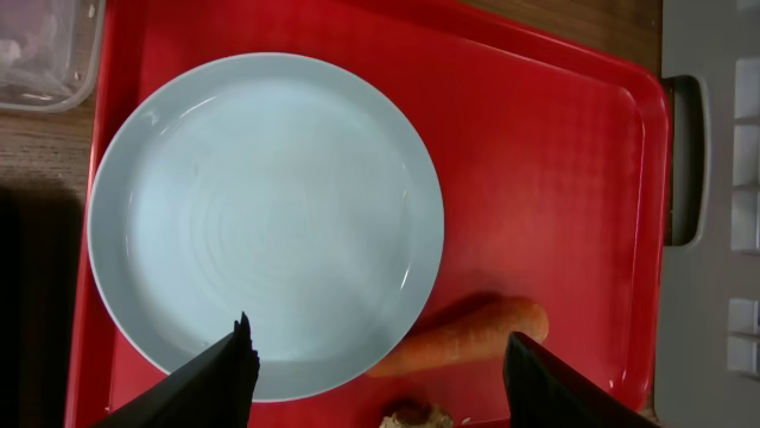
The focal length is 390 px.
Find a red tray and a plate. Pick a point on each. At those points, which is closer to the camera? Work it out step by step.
Red tray: at (537, 113), depth: about 29.1 cm
Plate: at (265, 214), depth: about 21.8 cm
Compare the depths: 21.8 < 29.1
Answer: plate
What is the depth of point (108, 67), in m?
0.180
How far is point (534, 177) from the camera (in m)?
0.291
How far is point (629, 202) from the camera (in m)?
0.330
